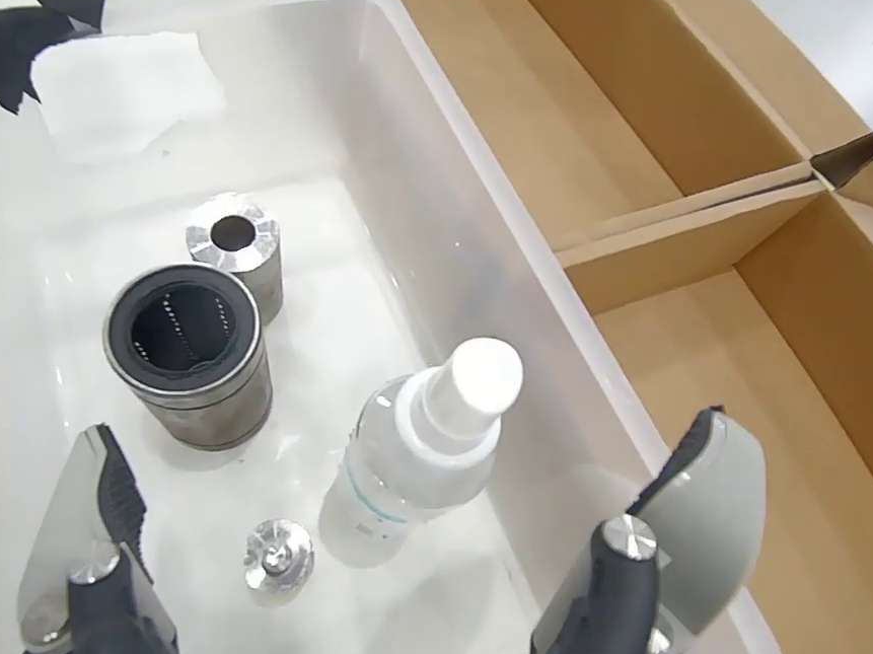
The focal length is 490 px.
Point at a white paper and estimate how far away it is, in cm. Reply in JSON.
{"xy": [126, 92], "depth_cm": 19.6}
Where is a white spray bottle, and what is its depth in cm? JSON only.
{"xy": [425, 453], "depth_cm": 10.9}
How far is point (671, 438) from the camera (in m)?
0.245
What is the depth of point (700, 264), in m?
0.262
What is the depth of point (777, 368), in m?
0.271
